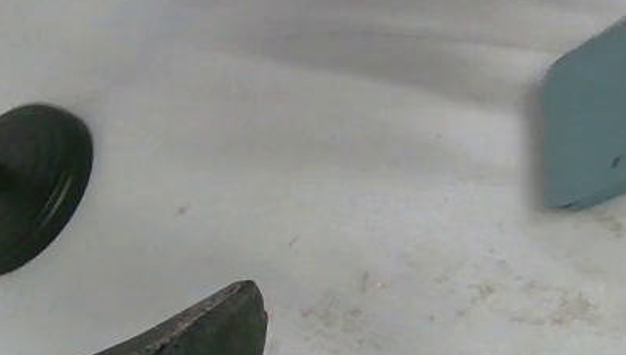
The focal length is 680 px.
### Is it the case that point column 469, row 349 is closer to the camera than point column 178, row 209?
yep

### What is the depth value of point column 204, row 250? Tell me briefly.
Maybe 14.3 inches.

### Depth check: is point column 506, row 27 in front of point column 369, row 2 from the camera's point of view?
yep

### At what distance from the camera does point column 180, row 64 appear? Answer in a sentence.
The camera is 17.5 inches from point column 180, row 64.

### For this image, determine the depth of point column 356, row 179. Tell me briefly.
13.1 inches or so.

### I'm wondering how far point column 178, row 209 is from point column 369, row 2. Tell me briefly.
roughly 6.0 inches

